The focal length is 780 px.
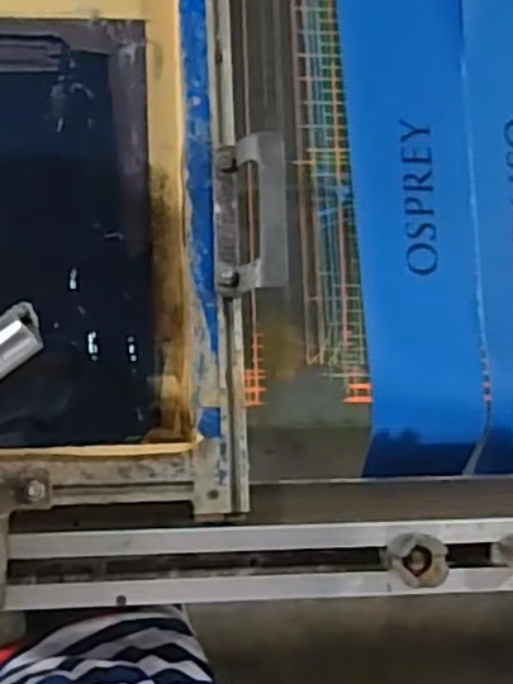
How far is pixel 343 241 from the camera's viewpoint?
1.964 feet

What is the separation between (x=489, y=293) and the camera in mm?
608

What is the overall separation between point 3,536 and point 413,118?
43.4cm

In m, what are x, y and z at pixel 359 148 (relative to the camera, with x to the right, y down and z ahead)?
(0.077, -0.146, 0.611)

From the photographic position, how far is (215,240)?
0.554 metres

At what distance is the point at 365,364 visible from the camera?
0.582m

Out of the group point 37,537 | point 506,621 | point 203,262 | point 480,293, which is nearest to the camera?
point 37,537

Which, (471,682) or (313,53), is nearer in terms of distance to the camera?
(313,53)

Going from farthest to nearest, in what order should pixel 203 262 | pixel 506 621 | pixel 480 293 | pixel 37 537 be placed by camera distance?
pixel 506 621, pixel 480 293, pixel 203 262, pixel 37 537

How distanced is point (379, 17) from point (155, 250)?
0.257m

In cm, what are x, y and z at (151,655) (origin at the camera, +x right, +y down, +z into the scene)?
(-8.0, 24.0, 57.3)

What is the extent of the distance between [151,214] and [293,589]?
28.9cm

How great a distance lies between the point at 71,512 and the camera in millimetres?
533

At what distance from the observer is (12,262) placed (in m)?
0.557

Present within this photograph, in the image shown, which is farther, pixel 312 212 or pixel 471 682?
pixel 471 682

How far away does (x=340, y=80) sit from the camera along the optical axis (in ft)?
2.037

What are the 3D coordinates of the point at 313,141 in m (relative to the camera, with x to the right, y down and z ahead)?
(0.042, -0.151, 0.607)

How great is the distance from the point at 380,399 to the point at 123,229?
8.92 inches

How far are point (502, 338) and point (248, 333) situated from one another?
192 mm

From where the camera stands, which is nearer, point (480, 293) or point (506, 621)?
point (480, 293)

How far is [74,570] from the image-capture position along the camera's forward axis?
51.8cm

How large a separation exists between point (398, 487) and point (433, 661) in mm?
789

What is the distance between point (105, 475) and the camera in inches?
20.16
